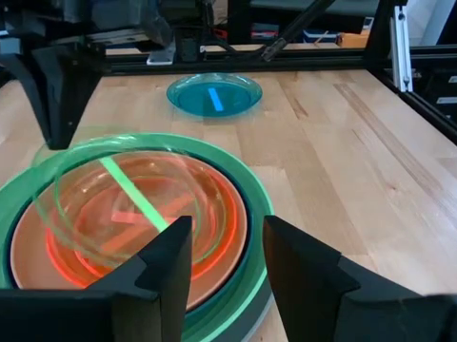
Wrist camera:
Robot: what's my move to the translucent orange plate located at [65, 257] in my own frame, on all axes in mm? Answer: 111mm left, then 84mm down, then 100mm forward
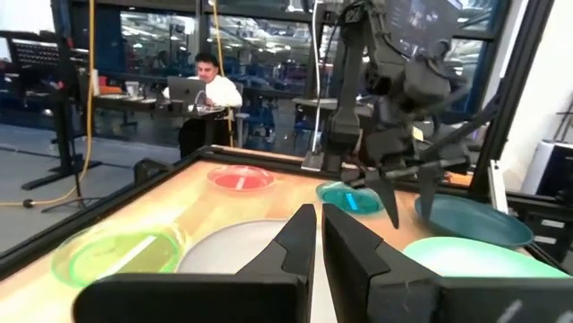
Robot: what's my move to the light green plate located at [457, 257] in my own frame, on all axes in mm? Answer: 227mm right, then 207mm down, then 243mm forward
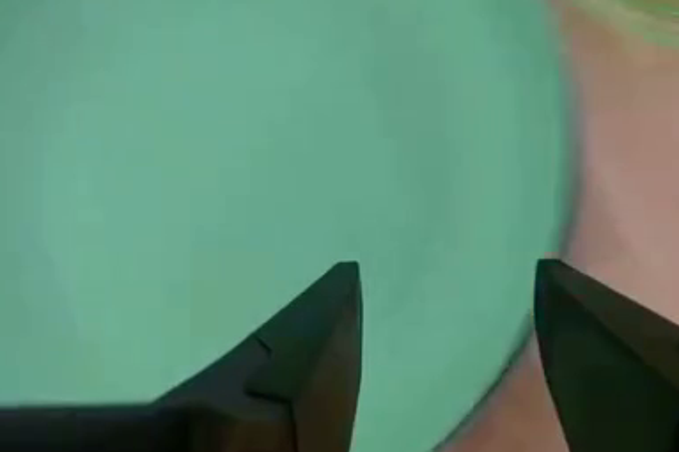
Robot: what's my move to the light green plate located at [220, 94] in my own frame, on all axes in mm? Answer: 73mm left, then 19mm up, then 120mm forward
